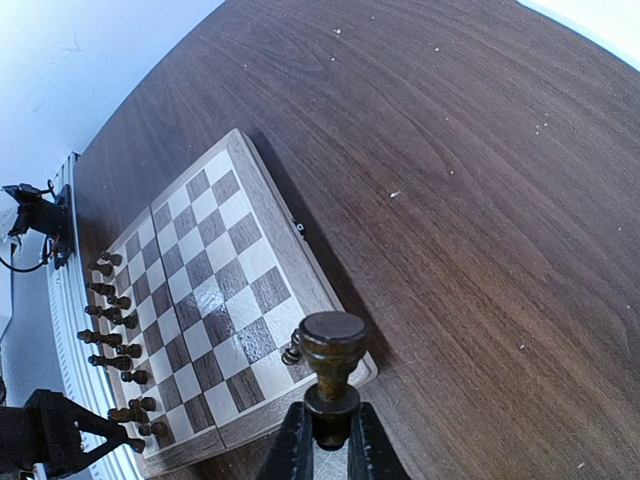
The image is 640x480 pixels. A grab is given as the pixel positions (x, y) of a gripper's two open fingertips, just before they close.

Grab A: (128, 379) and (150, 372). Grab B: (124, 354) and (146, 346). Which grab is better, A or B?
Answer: A

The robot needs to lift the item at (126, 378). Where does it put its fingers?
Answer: [[133, 388], [144, 365]]

